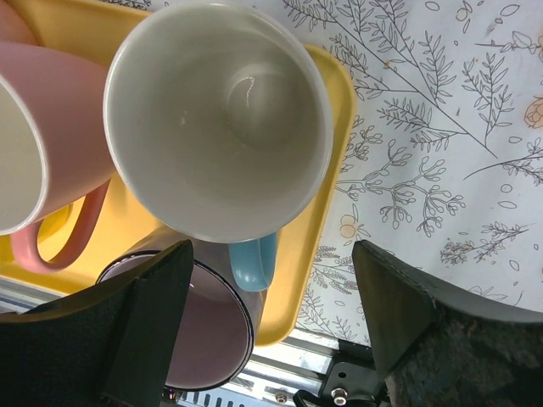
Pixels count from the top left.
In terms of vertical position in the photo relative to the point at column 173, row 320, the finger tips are further up.
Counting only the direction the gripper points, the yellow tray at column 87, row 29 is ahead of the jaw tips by 13.6 cm.
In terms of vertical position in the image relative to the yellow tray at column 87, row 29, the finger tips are further down.
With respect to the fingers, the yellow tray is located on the left.
